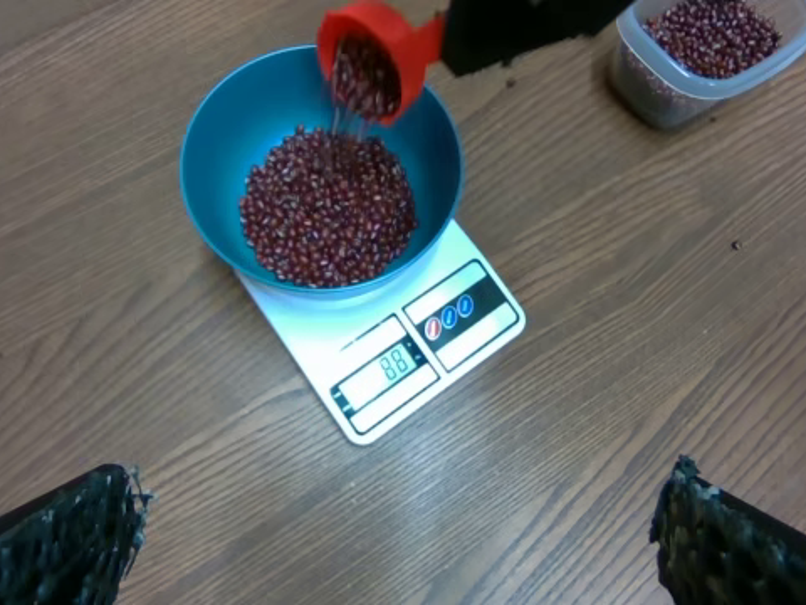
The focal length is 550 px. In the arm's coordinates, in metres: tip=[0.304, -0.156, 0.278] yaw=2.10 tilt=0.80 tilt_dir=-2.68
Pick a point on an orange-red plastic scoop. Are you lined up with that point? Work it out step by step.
Orange-red plastic scoop: pixel (407, 36)
Going straight down, the gripper lands at: (371, 497)
Gap right in the image ≈ 0.009 m
Gap up in the image ≈ 0.219 m
Image right, in the arm's axes = (cos(yaw), sin(yaw)) = (cos(2.10), sin(2.10)) = (-0.505, 0.863)
Image up, in the arm's axes = (-sin(yaw), cos(yaw)) = (-0.863, -0.505)
Move = gap right · image right + gap up · image up = 0.009 · (-0.505, 0.863) + 0.219 · (-0.863, -0.505) = (-0.194, -0.103) m
New position = tip + move = (0.304, -0.156) + (-0.194, -0.103) = (0.110, -0.259) m
Length of the move = √((-0.194)² + (-0.103)²) = 0.220 m
Lined up (within 0.02 m)? 0.220 ≥ 0.02, so no
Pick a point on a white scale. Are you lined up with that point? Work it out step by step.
White scale: pixel (385, 345)
Going straight down, the gripper lands at: (371, 497)
Gap right in the image ≈ 0.007 m
Gap up in the image ≈ 0.099 m
Image right, in the arm's axes = (cos(yaw), sin(yaw)) = (cos(2.10), sin(2.10)) = (-0.505, 0.863)
Image up, in the arm's axes = (-sin(yaw), cos(yaw)) = (-0.863, -0.505)
Move = gap right · image right + gap up · image up = 0.007 · (-0.505, 0.863) + 0.099 · (-0.863, -0.505) = (-0.089, -0.044) m
New position = tip + move = (0.304, -0.156) + (-0.089, -0.044) = (0.215, -0.200) m
Length of the move = √((-0.089)² + (-0.044)²) = 0.099 m
Lined up (within 0.02 m)? 0.099 ≥ 0.02, so no
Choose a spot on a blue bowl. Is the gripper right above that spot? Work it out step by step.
Blue bowl: pixel (272, 98)
Going straight down, the gripper lands at: (371, 497)
Gap right in the image ≈ -0.075 m
Gap up in the image ≈ 0.251 m
Image right, in the arm's axes = (cos(yaw), sin(yaw)) = (cos(2.10), sin(2.10)) = (-0.505, 0.863)
Image up, in the arm's axes = (-sin(yaw), cos(yaw)) = (-0.863, -0.505)
Move = gap right · image right + gap up · image up = -0.075 · (-0.505, 0.863) + 0.251 · (-0.863, -0.505) = (-0.179, -0.191) m
New position = tip + move = (0.304, -0.156) + (-0.179, -0.191) = (0.125, -0.347) m
Length of the move = √((-0.179)² + (-0.191)²) = 0.262 m
Lined up (within 0.02 m)? 0.262 ≥ 0.02, so no
